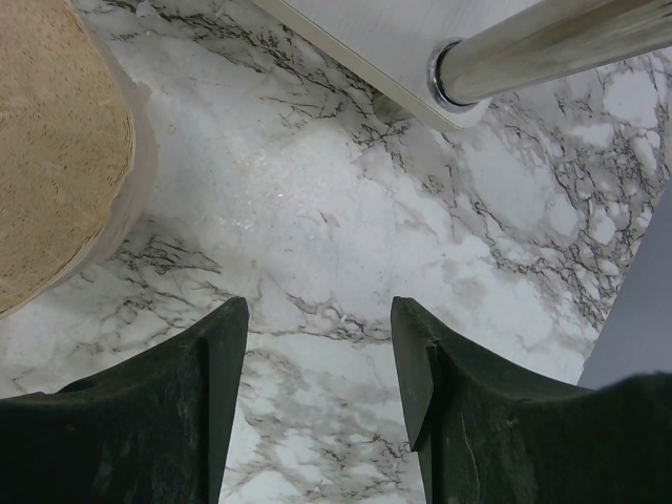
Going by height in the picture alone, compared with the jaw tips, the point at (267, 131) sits higher.
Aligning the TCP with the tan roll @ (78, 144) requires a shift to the left.
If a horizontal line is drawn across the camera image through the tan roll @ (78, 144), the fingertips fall below it.
